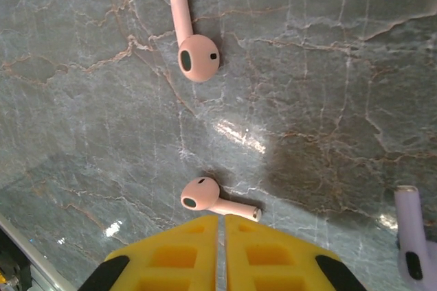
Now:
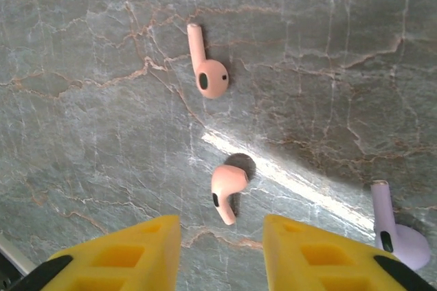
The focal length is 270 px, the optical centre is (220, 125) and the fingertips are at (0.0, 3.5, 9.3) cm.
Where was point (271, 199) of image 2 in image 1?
[272, 201]
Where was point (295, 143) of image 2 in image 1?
[299, 136]
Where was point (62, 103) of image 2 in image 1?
[51, 89]
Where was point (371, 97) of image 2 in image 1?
[398, 78]
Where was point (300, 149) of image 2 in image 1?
[306, 143]
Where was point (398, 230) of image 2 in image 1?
[430, 251]
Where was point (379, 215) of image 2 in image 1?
[405, 229]
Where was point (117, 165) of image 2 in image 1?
[107, 157]
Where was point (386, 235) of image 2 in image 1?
[414, 258]
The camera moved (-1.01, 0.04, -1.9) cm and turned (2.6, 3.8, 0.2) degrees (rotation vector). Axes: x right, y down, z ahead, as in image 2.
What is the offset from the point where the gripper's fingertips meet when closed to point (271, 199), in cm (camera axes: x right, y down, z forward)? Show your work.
Same point in image 1: (272, 201)
Lens distortion: small
With the camera's turn undone = (272, 201) rotated by (-2.6, -3.8, -0.2) degrees = (255, 213)
Parallax in x = 255 - 271 = -16 px
Pixels from centre = 255 - 220 = 35 px
Depth = (focal length · move right - pixels from centre · move ahead) / parallax = (270 · (-1.01) - 35 · (-1.9)) / (-16) = (-272.7 - (-66.5)) / (-16) = -206.2 / (-16) = 12.9 cm
Right of the camera = (x - centre x) · depth / focal length = (271 - 220) · 12.9 / 270 = 2.4 cm
Down from the camera = (y - centre y) · depth / focal length = (199 - 125) · 12.9 / 270 = 3.5 cm
Offset = (right, down, depth) - fingertips = (2.4, 3.5, 12.9) - (0.0, 3.5, 9.3) = (2.4, 0.0, 3.6) cm
Between the fingers? no
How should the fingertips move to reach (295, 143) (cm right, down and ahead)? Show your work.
Same point in image 1: (299, 136)
Lens distortion: small
With the camera's turn undone = (299, 136) rotated by (-2.6, -3.8, -0.2) degrees = (280, 148)
Parallax in x = 280 - 295 = -15 px
Pixels from centre = 280 - 220 = 60 px
Depth = (focal length · move right - pixels from centre · move ahead) / parallax = (270 · (-1.01) - 60 · (-1.9)) / (-15) = (-272.7 - (-114)) / (-15) = -158.7 / (-15) = 10.6 cm
Right of the camera = (x - centre x) · depth / focal length = (295 - 220) · 10.6 / 270 = 2.9 cm
Down from the camera = (y - centre y) · depth / focal length = (143 - 125) · 10.6 / 270 = 0.7 cm
Offset = (right, down, depth) - fingertips = (2.9, 0.7, 10.6) - (0.0, 3.5, 9.3) = (2.9, -2.8, 1.3) cm
Between the fingers? no
